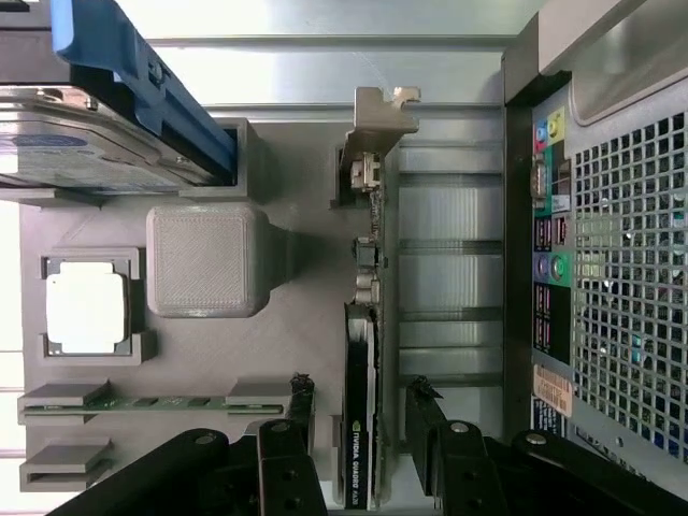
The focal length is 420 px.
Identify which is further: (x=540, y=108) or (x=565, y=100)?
(x=540, y=108)

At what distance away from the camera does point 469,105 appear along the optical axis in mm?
248

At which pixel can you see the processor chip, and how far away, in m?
(88, 306), 0.227 m

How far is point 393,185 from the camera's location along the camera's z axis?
24.6 cm

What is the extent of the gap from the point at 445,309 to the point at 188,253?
18.0 centimetres

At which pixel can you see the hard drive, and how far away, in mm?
[98,140], 127 mm

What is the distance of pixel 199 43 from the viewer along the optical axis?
0.25m

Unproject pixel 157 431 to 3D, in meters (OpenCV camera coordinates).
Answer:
(-0.108, 0.098, 0.244)

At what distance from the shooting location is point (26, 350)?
0.790 feet

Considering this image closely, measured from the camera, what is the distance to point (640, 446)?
5.96 inches

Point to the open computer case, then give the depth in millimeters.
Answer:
(624, 268), 161 millimeters

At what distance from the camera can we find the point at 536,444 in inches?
3.80

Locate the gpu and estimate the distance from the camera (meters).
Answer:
(361, 430), 0.171 meters

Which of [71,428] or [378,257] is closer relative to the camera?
[378,257]

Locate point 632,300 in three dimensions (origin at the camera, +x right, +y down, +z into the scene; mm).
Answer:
(107, 14, 155)

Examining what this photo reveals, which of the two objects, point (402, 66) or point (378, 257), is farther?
point (402, 66)

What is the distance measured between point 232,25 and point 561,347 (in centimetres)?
25.2

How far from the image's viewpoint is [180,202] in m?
0.24

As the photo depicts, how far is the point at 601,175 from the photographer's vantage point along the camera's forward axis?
6.79 inches

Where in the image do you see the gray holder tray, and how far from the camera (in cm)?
(307,323), 24.6 cm

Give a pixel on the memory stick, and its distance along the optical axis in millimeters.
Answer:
(161,402), 233 millimeters

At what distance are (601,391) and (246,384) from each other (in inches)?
7.03

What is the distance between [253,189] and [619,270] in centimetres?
16.5
